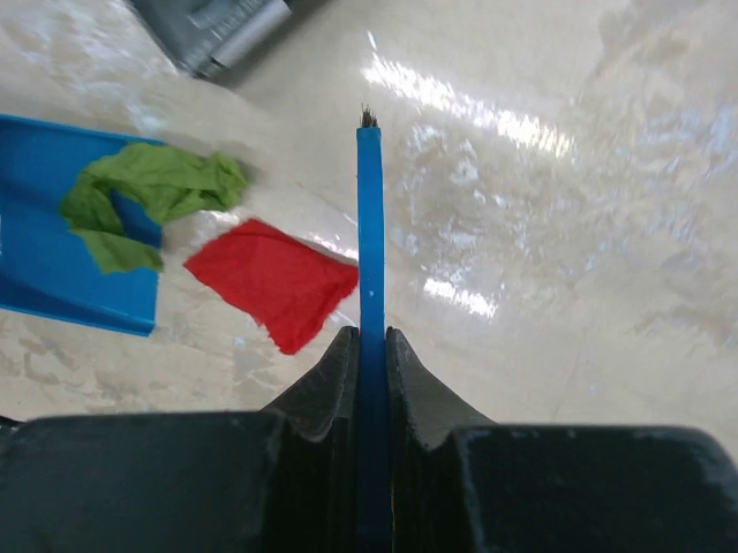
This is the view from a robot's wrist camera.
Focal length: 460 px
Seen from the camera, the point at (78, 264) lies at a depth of 28.9 cm.
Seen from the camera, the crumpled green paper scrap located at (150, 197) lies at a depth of 25.9 cm.
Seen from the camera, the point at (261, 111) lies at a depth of 25.8 cm.
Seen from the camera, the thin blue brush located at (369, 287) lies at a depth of 13.2 cm.
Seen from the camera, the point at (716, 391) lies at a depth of 30.2 cm.
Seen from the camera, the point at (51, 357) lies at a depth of 31.4 cm.
